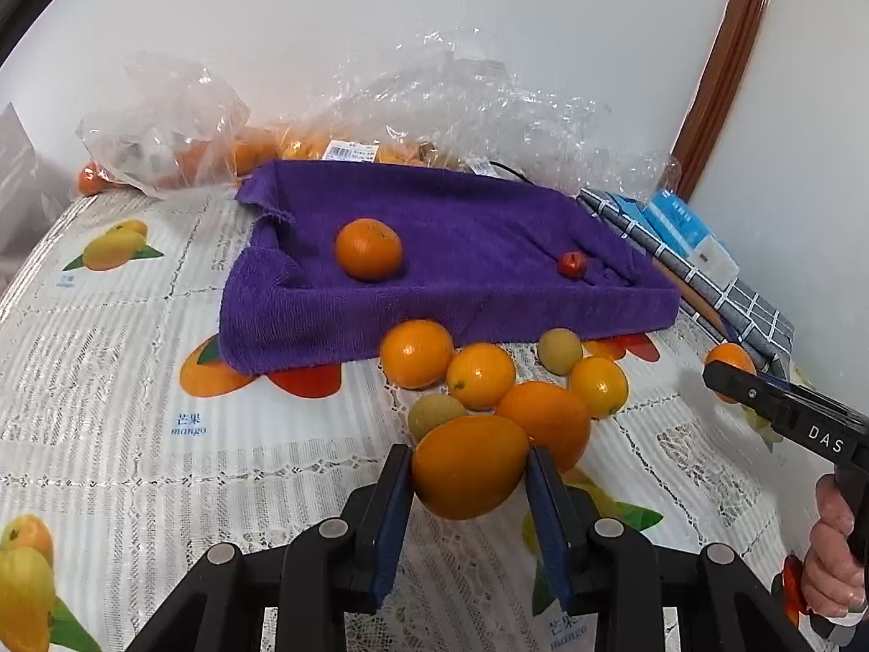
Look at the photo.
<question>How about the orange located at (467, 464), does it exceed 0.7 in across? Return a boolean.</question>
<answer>True</answer>
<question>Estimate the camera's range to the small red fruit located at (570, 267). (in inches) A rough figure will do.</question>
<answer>12 in.</answer>
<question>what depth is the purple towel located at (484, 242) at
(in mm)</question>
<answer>320 mm.</answer>
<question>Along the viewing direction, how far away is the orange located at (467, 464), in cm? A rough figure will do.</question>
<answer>10 cm.</answer>
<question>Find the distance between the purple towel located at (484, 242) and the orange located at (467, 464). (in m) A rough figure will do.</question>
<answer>0.25 m.</answer>
